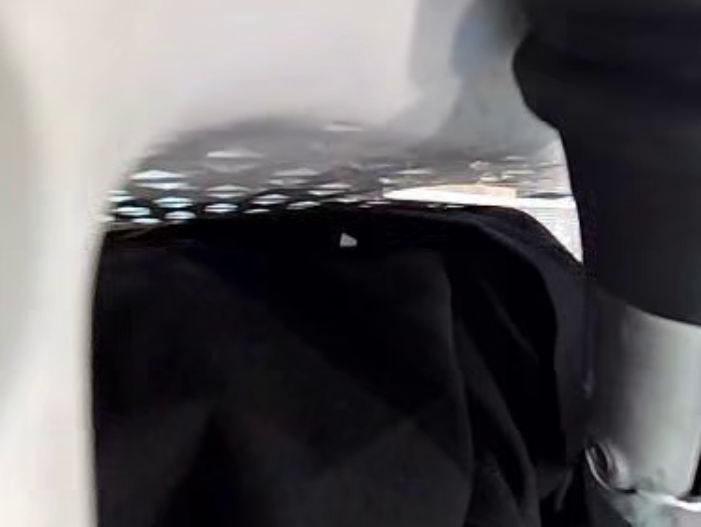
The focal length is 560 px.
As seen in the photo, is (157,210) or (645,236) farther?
(157,210)

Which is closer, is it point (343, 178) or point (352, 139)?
point (352, 139)

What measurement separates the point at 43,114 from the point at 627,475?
0.304 ft

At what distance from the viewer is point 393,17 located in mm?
60

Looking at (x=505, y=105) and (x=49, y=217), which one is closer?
(x=49, y=217)

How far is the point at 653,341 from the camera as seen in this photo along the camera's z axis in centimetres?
7.0

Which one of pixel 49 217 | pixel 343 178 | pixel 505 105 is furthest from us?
pixel 343 178

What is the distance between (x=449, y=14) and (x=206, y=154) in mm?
34

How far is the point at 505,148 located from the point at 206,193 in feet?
0.166

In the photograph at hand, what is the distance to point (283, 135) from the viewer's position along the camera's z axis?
0.068 m

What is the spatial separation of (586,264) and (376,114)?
0.111 ft

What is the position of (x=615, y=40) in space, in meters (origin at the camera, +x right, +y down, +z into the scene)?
(0.025, -0.021, 0.049)

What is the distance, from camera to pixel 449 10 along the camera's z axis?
0.061m

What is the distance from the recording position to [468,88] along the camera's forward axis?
0.225 ft

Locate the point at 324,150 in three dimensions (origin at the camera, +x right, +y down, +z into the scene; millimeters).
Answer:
(-3, -15, 77)

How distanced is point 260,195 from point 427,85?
48 millimetres

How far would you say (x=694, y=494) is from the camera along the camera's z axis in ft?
0.280

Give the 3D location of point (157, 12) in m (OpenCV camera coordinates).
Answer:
(-0.017, -0.022, 0.050)

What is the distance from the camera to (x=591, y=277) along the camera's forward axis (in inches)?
2.86

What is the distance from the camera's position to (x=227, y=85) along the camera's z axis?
0.057 metres

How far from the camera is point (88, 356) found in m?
0.101

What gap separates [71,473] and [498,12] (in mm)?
66

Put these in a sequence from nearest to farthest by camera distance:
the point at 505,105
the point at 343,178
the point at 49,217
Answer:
the point at 49,217
the point at 505,105
the point at 343,178
